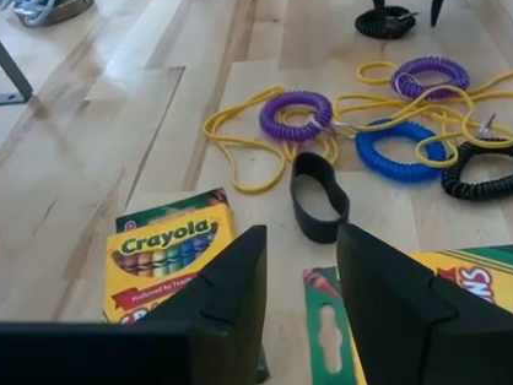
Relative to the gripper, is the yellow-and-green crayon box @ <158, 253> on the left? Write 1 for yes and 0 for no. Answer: 1
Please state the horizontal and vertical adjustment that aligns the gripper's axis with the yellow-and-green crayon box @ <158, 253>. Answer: left by 69 millimetres; down by 60 millimetres
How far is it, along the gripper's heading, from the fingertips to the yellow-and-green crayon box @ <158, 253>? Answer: 90 millimetres
